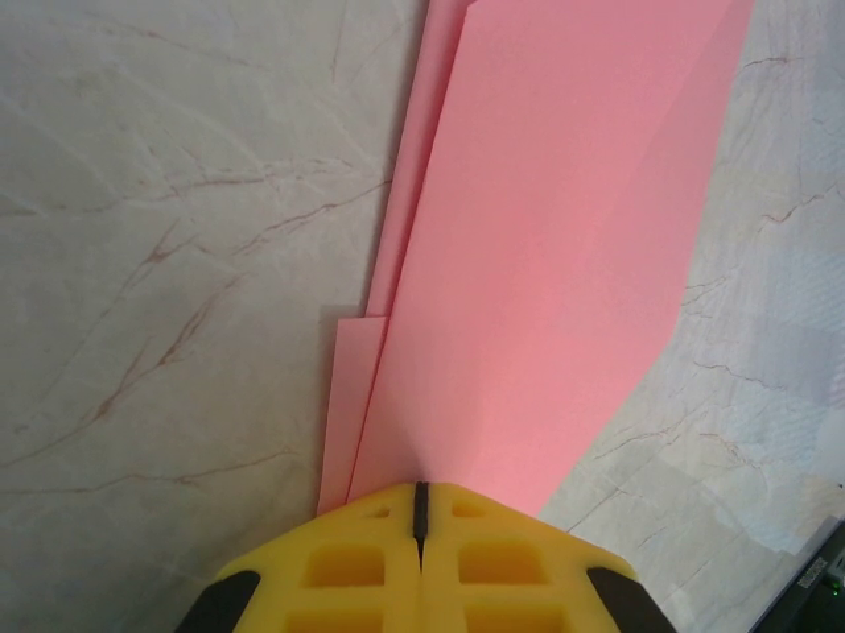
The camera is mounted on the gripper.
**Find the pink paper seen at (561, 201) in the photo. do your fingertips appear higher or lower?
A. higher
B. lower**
B

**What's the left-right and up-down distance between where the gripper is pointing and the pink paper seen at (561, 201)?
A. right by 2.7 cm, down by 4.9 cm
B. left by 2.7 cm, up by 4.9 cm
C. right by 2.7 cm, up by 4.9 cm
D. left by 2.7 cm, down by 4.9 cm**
C

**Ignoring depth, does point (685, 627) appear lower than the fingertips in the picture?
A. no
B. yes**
B

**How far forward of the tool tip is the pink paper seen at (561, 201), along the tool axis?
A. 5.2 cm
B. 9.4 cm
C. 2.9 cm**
C

